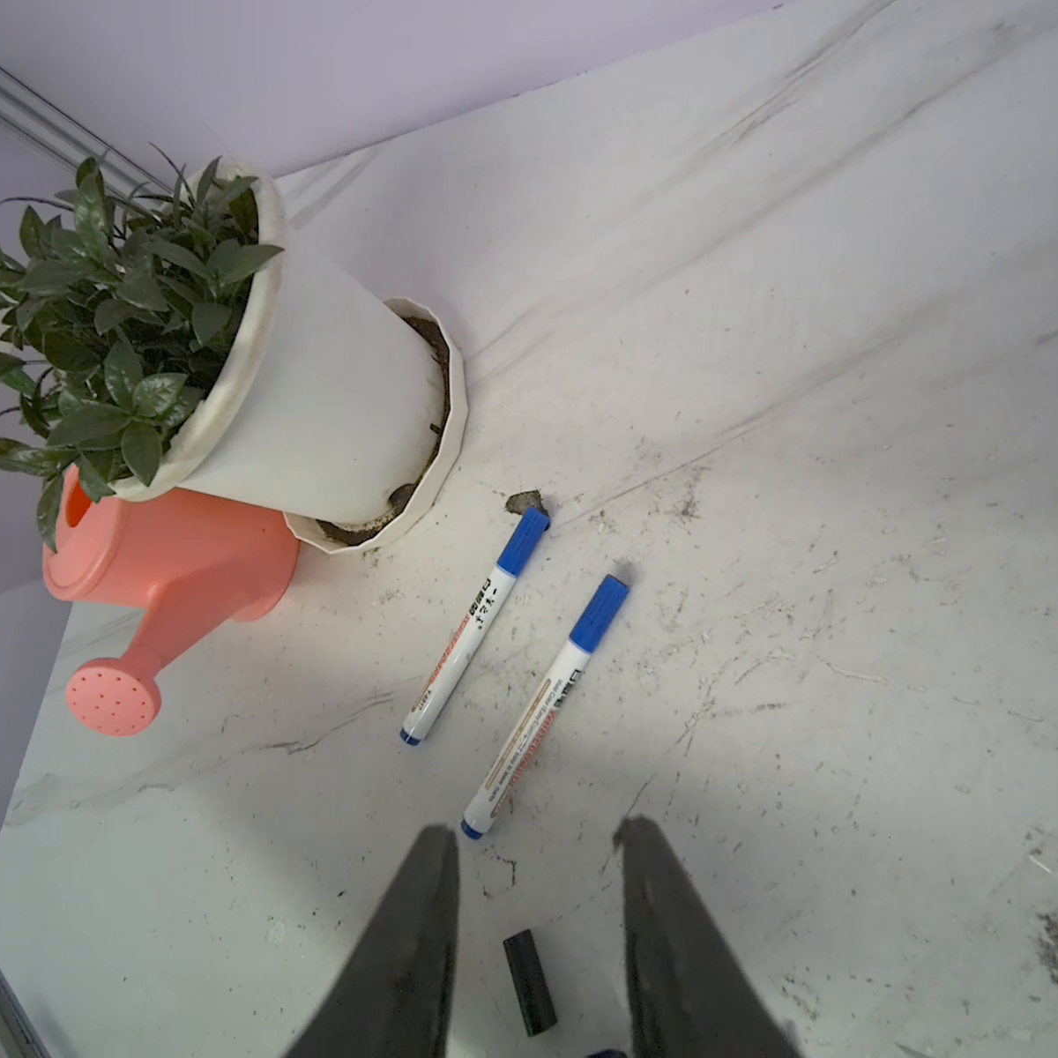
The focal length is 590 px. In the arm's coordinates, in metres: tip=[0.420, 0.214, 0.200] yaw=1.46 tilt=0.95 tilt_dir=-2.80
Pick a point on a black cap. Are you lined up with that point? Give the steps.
Black cap: pixel (531, 979)
Spot straight below the gripper: (766, 798)
Offset right in the image ≈ -0.104 m
Offset up in the image ≈ -0.070 m
Image right, in the arm's axes = (cos(yaw), sin(yaw)) = (cos(1.46), sin(1.46)) = (0.111, 0.994)
Image up, in the arm's axes = (-sin(yaw), cos(yaw)) = (-0.994, 0.111)
Move = offset right · image right + offset up · image up = -0.104 · (0.111, 0.994) + (-0.070) · (-0.994, 0.111) = (0.058, -0.111) m
Target = tip + move = (0.420, 0.214) + (0.058, -0.111) = (0.478, 0.103) m
Distance to move = √(0.058² + (-0.111)²) = 0.125 m
Lined up (within 0.02 m)? 0.125 ≥ 0.02, so no
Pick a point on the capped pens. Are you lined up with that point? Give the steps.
Capped pens: pixel (474, 634)
Spot straight below the gripper: (766, 798)
Offset right in the image ≈ -0.134 m
Offset up in the image ≈ 0.070 m
Image right, in the arm's axes = (cos(yaw), sin(yaw)) = (cos(1.46), sin(1.46)) = (0.111, 0.994)
Image up, in the arm's axes = (-sin(yaw), cos(yaw)) = (-0.994, 0.111)
Move = offset right · image right + offset up · image up = -0.134 · (0.111, 0.994) + 0.070 · (-0.994, 0.111) = (-0.084, -0.125) m
Target = tip + move = (0.420, 0.214) + (-0.084, -0.125) = (0.336, 0.089) m
Distance to move = √((-0.084)² + (-0.125)²) = 0.151 m
Lined up (within 0.02 m)? 0.151 ≥ 0.02, so no
